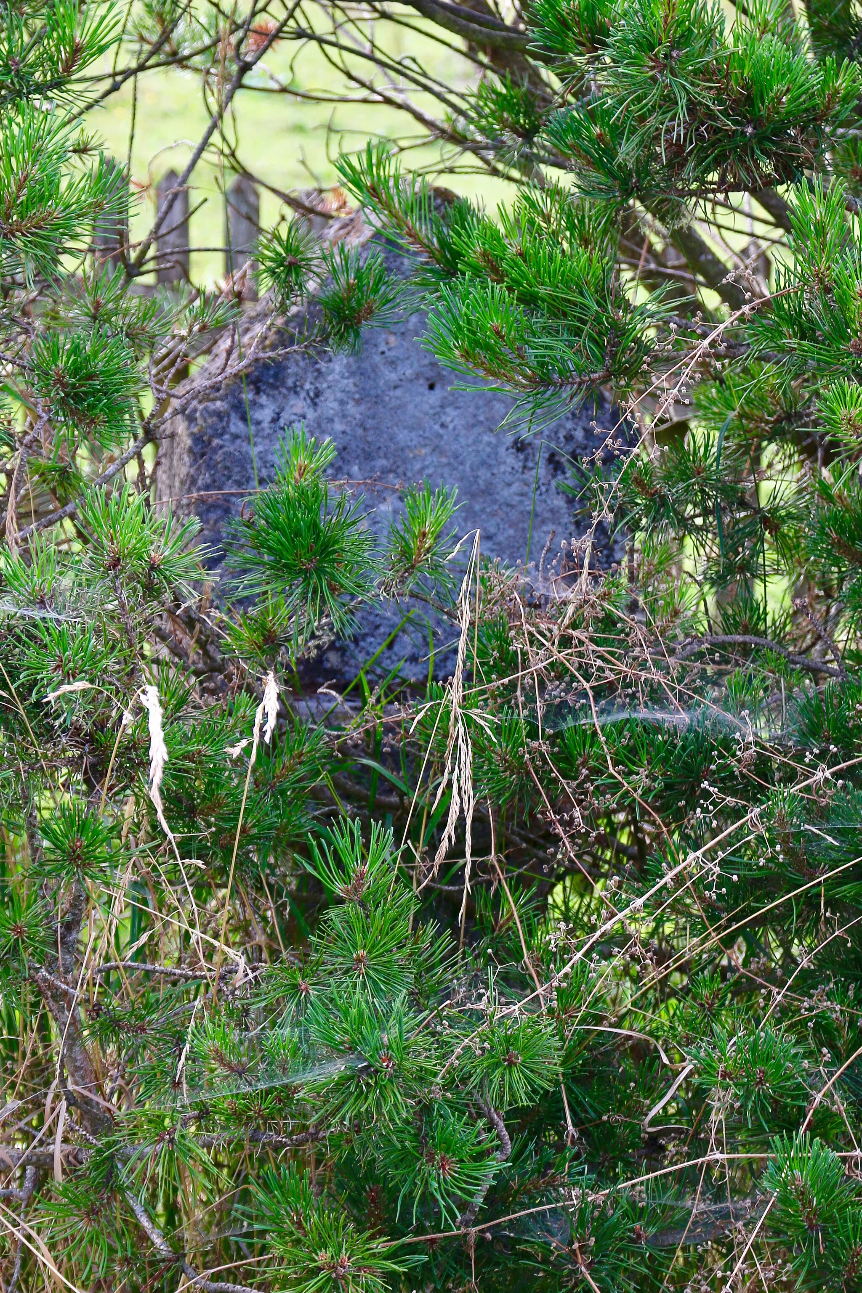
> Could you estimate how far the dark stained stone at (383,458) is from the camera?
2.45 m
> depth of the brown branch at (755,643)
2.18 m
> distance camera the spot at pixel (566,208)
2.06 m
